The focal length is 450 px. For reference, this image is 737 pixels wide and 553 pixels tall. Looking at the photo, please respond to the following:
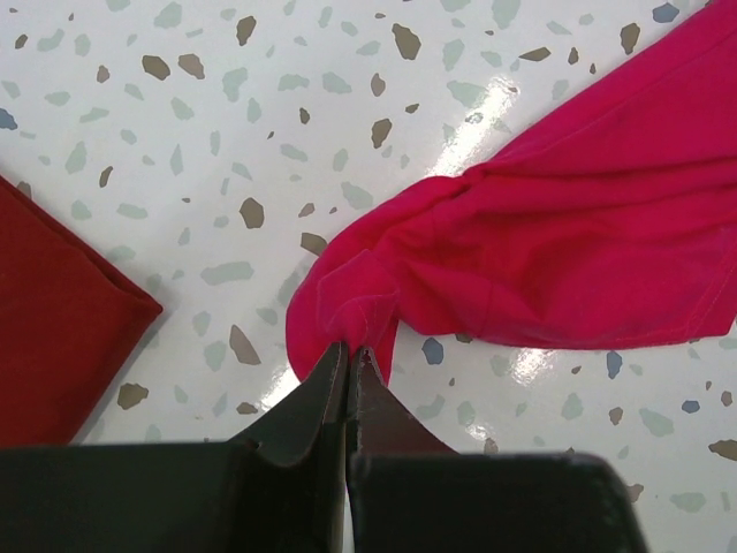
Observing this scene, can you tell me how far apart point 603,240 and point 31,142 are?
35.1 centimetres

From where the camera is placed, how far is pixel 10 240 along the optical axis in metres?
0.250

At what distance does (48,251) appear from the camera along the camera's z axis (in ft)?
0.818

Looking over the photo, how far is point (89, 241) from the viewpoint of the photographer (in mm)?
273

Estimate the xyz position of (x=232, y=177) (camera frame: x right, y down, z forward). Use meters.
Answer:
(-0.087, -0.062, 0.272)

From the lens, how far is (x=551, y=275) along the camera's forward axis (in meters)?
0.248

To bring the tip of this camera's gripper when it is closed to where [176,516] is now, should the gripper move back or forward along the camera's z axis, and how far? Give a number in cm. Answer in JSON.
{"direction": "back", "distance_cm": 11.8}

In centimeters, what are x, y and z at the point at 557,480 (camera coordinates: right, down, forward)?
(1.3, 1.5, 3.2)

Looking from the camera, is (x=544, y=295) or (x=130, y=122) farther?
(x=130, y=122)

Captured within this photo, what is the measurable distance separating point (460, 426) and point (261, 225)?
16.6 cm

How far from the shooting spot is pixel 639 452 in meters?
0.254

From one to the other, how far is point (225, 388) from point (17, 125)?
21.1cm

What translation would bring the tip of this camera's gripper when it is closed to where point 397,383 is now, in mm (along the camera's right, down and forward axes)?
(21, 35, 113)

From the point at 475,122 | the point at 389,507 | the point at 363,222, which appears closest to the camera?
the point at 389,507

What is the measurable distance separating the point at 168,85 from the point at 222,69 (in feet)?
0.116

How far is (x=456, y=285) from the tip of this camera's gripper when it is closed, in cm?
10.7

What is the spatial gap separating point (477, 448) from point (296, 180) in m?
0.190

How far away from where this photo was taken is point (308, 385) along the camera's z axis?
0.345 feet

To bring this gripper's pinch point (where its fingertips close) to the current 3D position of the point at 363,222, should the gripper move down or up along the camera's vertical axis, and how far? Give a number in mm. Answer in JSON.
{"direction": "up", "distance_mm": 56}

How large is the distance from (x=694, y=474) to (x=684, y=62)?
0.760 ft

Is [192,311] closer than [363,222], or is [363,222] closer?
[363,222]

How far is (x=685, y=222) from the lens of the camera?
25.2 centimetres

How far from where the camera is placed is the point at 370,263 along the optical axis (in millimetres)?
225

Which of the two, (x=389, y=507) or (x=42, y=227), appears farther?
(x=42, y=227)

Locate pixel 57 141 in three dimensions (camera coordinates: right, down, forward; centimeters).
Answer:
(-19.9, -8.7, 27.7)

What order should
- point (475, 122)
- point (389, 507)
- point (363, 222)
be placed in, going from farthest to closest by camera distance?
point (475, 122)
point (363, 222)
point (389, 507)

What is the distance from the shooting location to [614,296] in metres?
0.243
